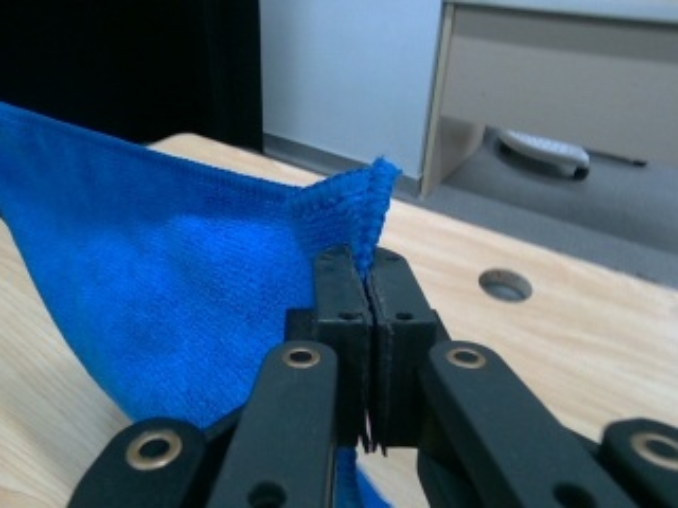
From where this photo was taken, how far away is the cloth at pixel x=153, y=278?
0.186 metres

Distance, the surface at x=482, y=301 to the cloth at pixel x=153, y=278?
0.324 metres

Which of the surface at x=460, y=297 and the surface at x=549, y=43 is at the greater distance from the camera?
the surface at x=549, y=43

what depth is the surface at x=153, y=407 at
0.186 metres

